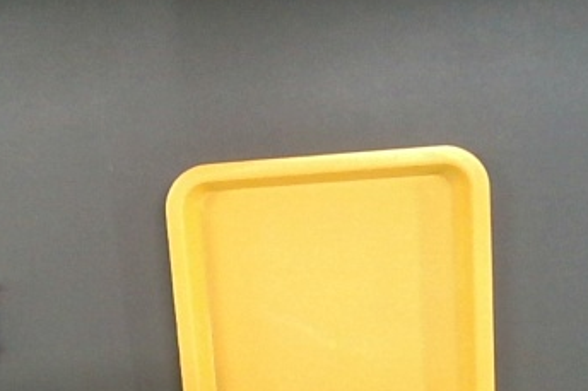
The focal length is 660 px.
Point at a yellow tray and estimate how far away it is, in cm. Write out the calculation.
Position in the image: (332, 272)
Opposite edges: (179, 354), (491, 333)
Apparent size = sqrt((491 - 179)**2 + (354 - 333)**2) = 313 px
Physical size ~ 26.4 cm
Distance from the camera = focal length * physical size / apparent size = 660 * 26.4 / 313 = 55.7 cm
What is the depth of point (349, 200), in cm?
56.8
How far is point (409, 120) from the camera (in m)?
0.557
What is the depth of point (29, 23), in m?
0.569
